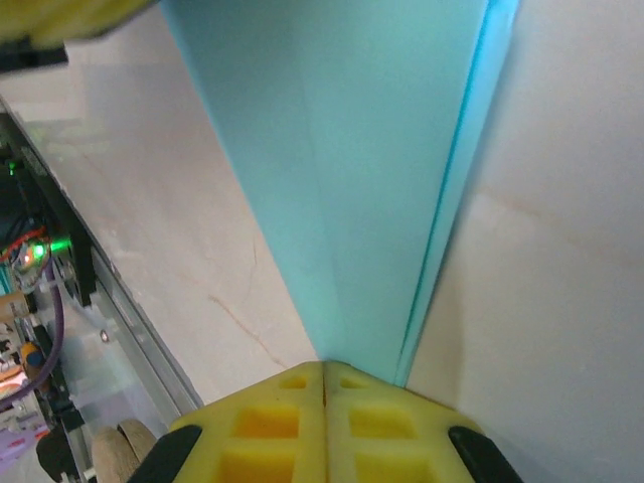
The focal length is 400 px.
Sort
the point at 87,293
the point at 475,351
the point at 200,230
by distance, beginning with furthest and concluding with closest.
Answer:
the point at 87,293
the point at 200,230
the point at 475,351

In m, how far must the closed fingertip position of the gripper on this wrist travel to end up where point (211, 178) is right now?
0.062

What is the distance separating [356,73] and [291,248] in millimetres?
42

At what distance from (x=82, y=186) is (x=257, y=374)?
0.169m

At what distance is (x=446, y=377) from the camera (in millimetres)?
70

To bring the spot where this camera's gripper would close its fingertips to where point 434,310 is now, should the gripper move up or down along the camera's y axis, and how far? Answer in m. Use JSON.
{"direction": "up", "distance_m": 0.022}

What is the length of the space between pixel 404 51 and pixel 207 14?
56 mm

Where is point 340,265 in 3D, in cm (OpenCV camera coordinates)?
(0.4, 0.5, 8.1)

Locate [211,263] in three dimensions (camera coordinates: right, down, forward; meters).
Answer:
(-0.034, 0.007, 0.126)

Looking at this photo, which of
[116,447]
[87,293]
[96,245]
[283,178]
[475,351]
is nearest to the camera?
[475,351]

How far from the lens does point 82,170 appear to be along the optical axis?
21.4 cm

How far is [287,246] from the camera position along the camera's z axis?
9.3 centimetres

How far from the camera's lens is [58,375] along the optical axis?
2.145ft

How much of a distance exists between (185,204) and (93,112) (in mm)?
84

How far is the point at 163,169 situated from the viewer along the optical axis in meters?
0.133

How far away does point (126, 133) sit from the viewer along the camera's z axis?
5.89 inches

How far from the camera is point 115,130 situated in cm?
15.7

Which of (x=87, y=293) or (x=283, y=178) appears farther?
(x=87, y=293)

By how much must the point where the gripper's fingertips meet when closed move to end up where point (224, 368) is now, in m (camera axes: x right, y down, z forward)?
(-0.036, 0.013, 0.049)

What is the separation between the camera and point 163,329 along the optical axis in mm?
185

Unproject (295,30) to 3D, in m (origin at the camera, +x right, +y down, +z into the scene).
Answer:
(-0.005, -0.039, 0.072)

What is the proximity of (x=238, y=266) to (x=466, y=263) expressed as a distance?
0.070m

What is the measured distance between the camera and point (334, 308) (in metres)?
0.087

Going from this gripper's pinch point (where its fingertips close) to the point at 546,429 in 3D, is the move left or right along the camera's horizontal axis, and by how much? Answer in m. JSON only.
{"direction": "right", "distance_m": 0.032}

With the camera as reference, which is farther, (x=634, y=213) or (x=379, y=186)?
(x=379, y=186)

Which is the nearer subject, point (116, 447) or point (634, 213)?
point (634, 213)

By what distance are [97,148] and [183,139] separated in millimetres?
92
